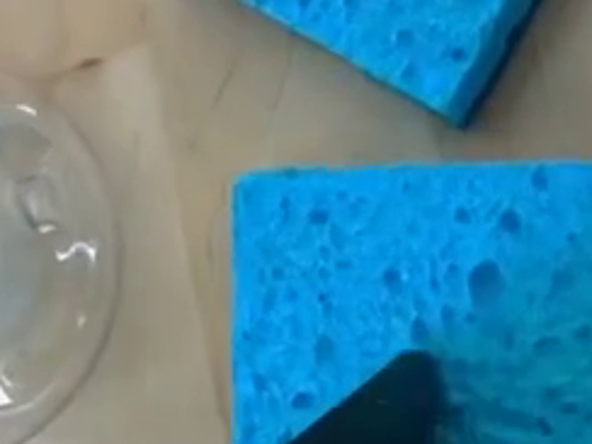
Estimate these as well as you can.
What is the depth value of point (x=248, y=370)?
119 mm
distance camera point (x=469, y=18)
110 mm
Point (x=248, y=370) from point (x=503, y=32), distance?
62 mm
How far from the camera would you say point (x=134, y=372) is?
142 mm
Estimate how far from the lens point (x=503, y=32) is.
111 mm
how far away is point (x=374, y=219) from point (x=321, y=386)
25 mm
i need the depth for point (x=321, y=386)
114 mm
